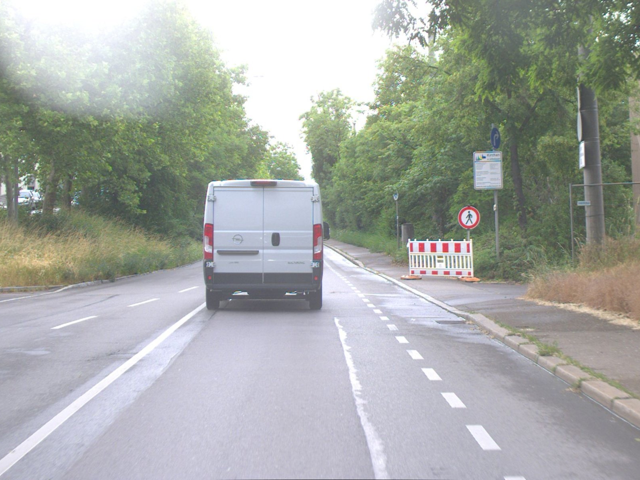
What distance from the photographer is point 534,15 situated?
2217 cm

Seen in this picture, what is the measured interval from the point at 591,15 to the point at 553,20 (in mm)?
629

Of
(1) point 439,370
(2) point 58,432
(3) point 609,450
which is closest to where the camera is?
(3) point 609,450

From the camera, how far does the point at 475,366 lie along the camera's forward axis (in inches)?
568

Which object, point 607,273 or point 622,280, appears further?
point 607,273

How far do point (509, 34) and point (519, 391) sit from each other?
10397mm

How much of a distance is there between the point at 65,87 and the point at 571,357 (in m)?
25.9

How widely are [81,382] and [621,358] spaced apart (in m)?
5.35

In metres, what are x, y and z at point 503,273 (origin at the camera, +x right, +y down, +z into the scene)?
(4.79, 0.86, 35.75)

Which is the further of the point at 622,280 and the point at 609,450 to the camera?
the point at 622,280

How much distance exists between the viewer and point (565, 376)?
1333cm

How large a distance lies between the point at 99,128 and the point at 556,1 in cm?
1914

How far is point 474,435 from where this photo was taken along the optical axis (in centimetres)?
969

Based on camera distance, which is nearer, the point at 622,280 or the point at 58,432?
the point at 58,432

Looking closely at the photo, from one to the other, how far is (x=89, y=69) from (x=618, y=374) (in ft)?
88.6

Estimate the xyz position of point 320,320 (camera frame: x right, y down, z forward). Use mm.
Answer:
(4, 1189, 20515)

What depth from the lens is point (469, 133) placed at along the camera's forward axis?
44557mm

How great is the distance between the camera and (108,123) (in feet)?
124

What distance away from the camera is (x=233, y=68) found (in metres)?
60.7

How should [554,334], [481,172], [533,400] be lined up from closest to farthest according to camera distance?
[533,400]
[554,334]
[481,172]

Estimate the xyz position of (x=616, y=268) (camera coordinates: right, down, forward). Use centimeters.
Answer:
(529, 51, 2444)

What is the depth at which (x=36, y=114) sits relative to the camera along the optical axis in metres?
42.2

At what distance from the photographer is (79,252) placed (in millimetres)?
36813
